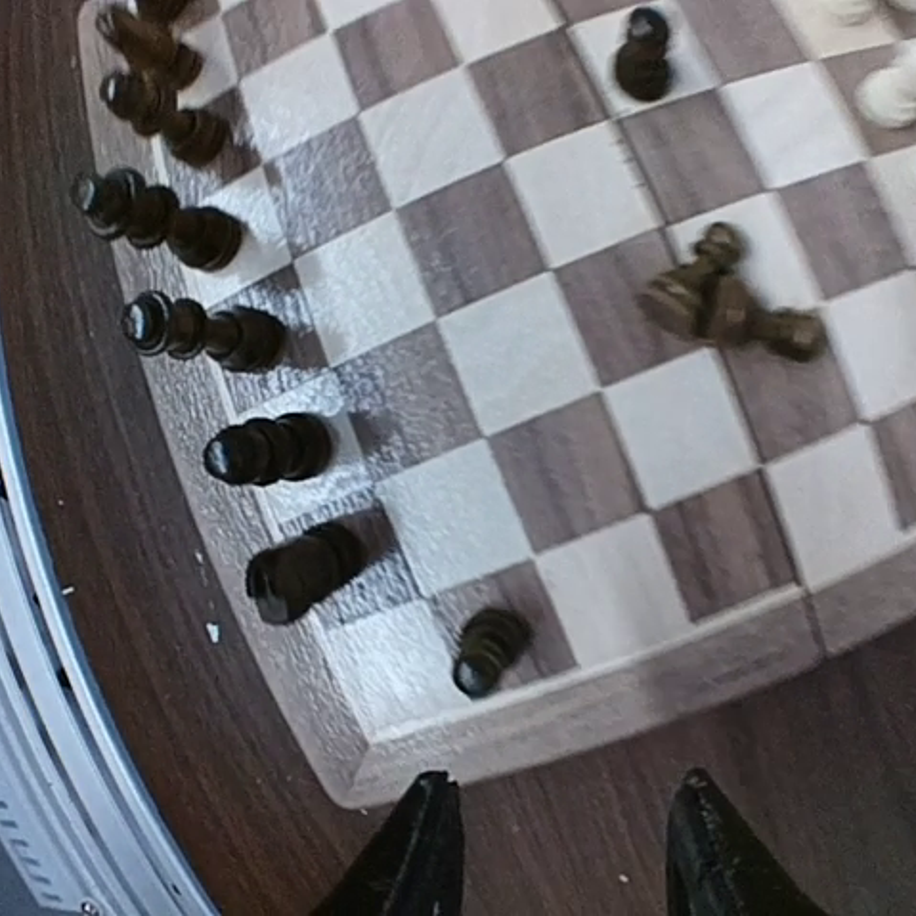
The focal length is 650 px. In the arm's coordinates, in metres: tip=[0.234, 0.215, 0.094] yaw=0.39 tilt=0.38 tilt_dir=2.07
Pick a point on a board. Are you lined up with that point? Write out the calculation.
Board: pixel (702, 519)
Spot straight below the gripper: (572, 663)
Offset right in the picture ≈ 0.031 m
Offset up in the picture ≈ 0.036 m
Picture right, in the arm's axes = (cos(yaw), sin(yaw)) = (cos(0.39), sin(0.39)) = (0.925, 0.380)
Picture up, in the arm's axes = (-sin(yaw), cos(yaw)) = (-0.380, 0.925)
Move = offset right × picture right + offset up × picture up = 0.031 × (0.925, 0.380) + 0.036 × (-0.380, 0.925) = (0.015, 0.045) m
Goal = tip + move = (0.234, 0.215) + (0.015, 0.045) = (0.249, 0.260) m
Length of the move = √(0.015² + 0.045²) = 0.047 m
Lined up (within 0.02 m)? 0.047 ≥ 0.02, so no
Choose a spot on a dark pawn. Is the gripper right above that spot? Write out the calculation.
Dark pawn: pixel (299, 572)
Spot straight below the gripper: (572, 663)
Offset right in the picture ≈ -0.056 m
Offset up in the picture ≈ 0.029 m
Picture right, in the arm's axes = (cos(yaw), sin(yaw)) = (cos(0.39), sin(0.39)) = (0.925, 0.380)
Picture up, in the arm's axes = (-sin(yaw), cos(yaw)) = (-0.380, 0.925)
Move = offset right × picture right + offset up × picture up = -0.056 × (0.925, 0.380) + 0.029 × (-0.380, 0.925) = (-0.063, 0.006) m
Goal = tip + move = (0.234, 0.215) + (-0.063, 0.006) = (0.171, 0.221) m
Length of the move = √((-0.063)² + 0.006²) = 0.063 m
Lined up (within 0.02 m)? 0.063 ≥ 0.02, so no
